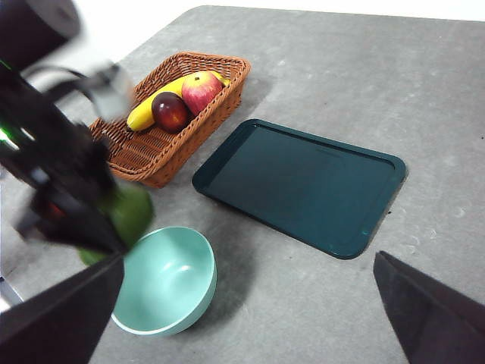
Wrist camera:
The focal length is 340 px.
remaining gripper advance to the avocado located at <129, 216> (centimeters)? Around 15.9 centimeters to go.
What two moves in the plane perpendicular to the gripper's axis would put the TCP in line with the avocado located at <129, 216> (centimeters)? Move 10.3 centimeters left and 6.3 centimeters down.
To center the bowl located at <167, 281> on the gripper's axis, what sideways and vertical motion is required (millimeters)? It's 97 millimeters left and 189 millimeters down.
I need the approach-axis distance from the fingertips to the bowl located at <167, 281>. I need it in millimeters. Roughly 235 millimeters.
